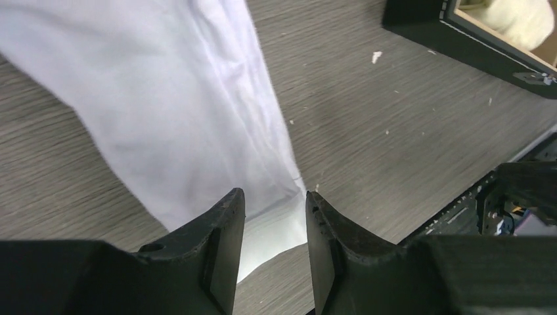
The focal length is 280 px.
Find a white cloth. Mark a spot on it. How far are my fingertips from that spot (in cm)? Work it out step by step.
Where the fingertips would meet: pixel (273, 193), depth ≈ 14.9 cm
White cloth: pixel (152, 63), depth ≈ 12.6 cm
Forward = object depth - fingertip depth = 12.6 - 14.9 = -2.3 cm
Right of the fingertips ≈ -5.4 cm
Down from the fingertips ≈ -6.0 cm
Straight-line distance = sqrt(forward^2 + right^2 + down^2) = sqrt((-2.3)^2 + (-5.4)^2 + (-6.0)^2) = 8.4 cm
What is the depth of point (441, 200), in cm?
31.2
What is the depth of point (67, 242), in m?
0.03
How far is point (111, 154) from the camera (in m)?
0.14
